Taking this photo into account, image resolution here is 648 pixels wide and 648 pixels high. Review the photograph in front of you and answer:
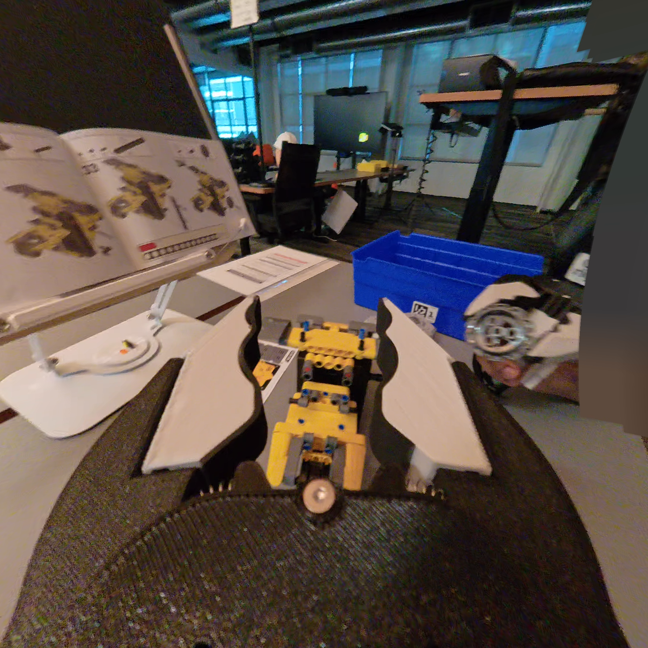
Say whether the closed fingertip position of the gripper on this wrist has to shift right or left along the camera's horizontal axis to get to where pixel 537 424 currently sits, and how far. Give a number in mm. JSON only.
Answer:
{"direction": "right", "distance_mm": 243}

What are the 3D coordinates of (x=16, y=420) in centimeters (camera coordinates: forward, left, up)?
(29.2, 33.1, -10.3)

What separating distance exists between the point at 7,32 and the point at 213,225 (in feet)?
0.662

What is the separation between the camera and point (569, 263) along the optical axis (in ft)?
4.761

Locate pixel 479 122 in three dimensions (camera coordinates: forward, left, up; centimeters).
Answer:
(170.3, -97.3, 126.3)

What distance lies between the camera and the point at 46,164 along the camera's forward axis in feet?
0.736

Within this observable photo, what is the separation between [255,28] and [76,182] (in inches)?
278.65

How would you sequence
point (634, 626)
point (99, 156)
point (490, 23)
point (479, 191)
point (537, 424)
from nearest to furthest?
point (634, 626) → point (99, 156) → point (537, 424) → point (479, 191) → point (490, 23)

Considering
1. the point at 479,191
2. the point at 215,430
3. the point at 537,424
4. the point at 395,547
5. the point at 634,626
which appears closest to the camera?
the point at 395,547

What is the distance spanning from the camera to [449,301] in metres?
0.417

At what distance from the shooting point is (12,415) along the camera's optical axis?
0.977 ft

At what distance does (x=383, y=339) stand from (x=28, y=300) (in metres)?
0.277

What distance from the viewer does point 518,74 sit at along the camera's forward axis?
113.0cm

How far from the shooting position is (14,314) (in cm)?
20.3

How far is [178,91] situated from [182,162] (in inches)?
3.67

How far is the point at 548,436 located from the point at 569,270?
0.179 metres

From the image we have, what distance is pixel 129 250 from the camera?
0.276 metres

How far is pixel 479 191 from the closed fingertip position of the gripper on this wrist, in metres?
1.668

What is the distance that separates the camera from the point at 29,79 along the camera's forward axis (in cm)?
22.3

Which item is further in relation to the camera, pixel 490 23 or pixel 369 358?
pixel 490 23

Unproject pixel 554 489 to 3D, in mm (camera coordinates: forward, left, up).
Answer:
(57, -48, -35)

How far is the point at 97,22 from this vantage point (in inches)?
10.44

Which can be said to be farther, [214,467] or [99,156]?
[99,156]

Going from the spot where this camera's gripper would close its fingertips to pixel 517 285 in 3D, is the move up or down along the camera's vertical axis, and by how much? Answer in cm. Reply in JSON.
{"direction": "up", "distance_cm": 2.0}

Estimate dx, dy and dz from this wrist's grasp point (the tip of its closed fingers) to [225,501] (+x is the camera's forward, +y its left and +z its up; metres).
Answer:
(-0.102, 0.018, -0.048)

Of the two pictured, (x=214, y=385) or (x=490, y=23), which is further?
(x=490, y=23)

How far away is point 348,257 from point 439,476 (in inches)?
114.51
